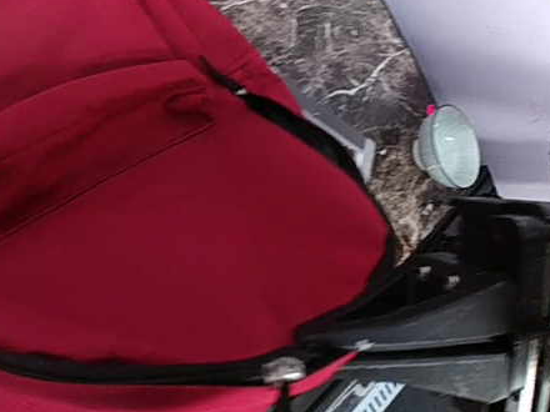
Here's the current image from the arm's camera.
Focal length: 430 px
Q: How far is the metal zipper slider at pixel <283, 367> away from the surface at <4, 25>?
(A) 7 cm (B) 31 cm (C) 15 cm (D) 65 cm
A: (B) 31 cm
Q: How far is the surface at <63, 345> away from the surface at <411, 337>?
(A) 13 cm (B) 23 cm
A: (A) 13 cm
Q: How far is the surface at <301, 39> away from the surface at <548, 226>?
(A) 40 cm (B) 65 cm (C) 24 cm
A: (A) 40 cm
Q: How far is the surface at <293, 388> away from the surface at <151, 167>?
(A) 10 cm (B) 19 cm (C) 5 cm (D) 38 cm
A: (B) 19 cm
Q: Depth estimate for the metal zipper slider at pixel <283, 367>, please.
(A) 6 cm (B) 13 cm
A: (B) 13 cm
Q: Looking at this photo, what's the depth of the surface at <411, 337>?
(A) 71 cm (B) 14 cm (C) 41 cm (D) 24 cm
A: (B) 14 cm
